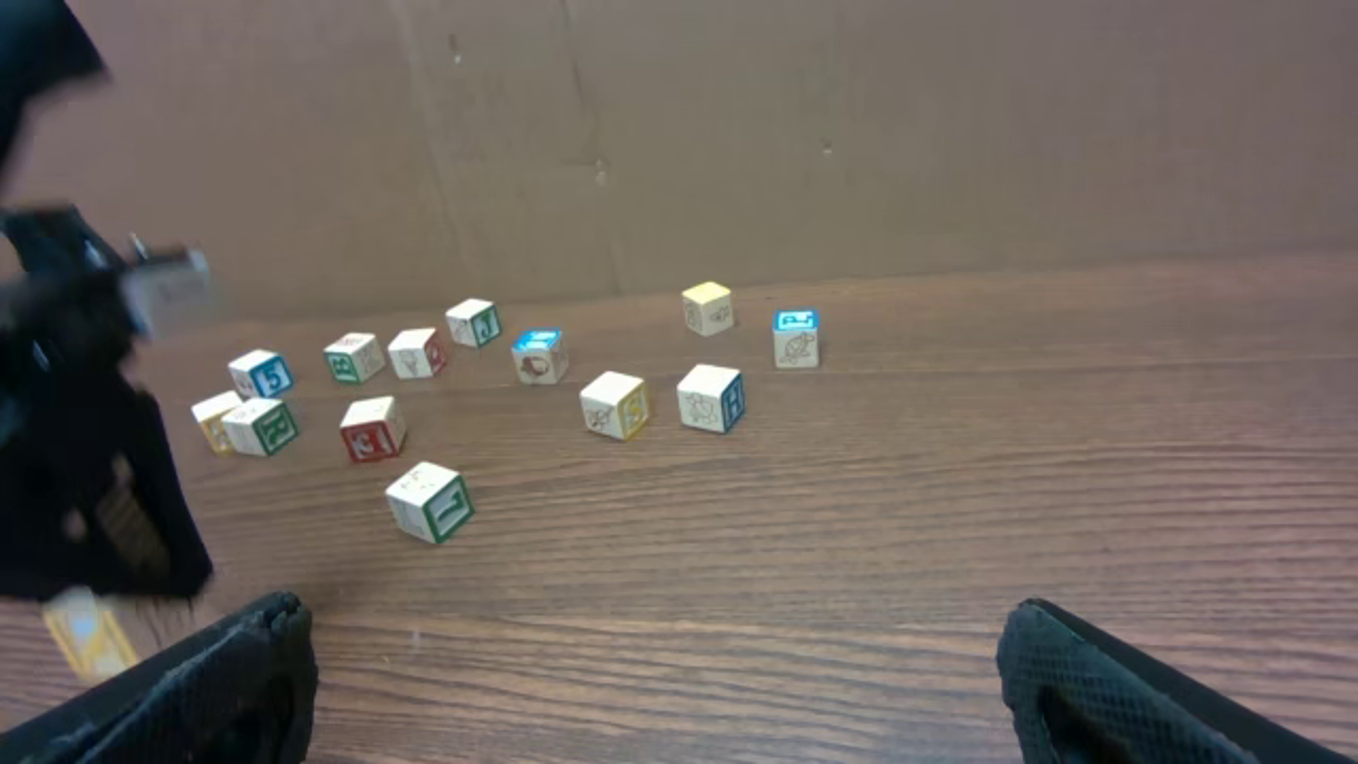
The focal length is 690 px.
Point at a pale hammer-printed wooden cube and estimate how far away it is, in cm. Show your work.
Position in the image: (427, 497)
Endpoints: (399, 526), (462, 479)
Size in the image = √((462 - 399)² + (526 - 479)²) = 79 px
Physical size ≈ 4.3 cm
Depth = focal length × physical size / size in the image = 690 × 4.3 / 79 = 37.6 cm
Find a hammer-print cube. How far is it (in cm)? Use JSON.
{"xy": [262, 374], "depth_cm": 54.9}
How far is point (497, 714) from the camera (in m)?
0.281
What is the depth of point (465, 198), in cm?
62.6
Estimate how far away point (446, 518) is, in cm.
37.6
